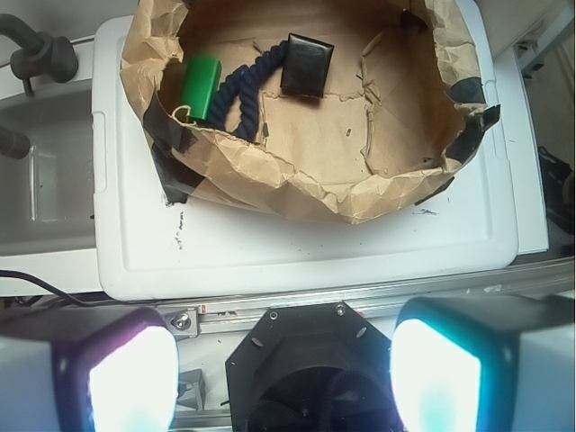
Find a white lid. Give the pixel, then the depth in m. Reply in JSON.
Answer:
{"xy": [297, 253], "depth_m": 0.281}

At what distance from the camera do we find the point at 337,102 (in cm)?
28.9

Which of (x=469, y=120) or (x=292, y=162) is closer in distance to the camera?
(x=469, y=120)

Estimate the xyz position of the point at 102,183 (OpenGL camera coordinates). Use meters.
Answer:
(-0.168, 0.037, -0.285)

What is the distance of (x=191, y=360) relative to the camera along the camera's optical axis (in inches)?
10.90

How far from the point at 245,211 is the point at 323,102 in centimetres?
13.2

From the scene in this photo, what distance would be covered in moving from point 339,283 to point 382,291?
1.65 inches

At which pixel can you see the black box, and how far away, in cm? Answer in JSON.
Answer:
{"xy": [306, 64], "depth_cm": 26.5}

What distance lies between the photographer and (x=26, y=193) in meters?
0.291

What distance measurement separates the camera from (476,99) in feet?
0.588

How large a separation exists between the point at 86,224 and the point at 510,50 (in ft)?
1.567

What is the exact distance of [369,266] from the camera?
280mm

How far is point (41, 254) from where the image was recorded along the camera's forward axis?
11.26 inches

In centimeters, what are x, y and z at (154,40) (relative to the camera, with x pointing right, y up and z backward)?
(-8.0, 12.2, -19.2)

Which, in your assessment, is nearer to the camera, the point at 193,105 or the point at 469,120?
the point at 469,120

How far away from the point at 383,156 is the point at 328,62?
0.101 metres

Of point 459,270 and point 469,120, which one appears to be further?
point 459,270

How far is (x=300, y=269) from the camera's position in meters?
0.280

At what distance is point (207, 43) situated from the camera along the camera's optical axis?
11.32 inches
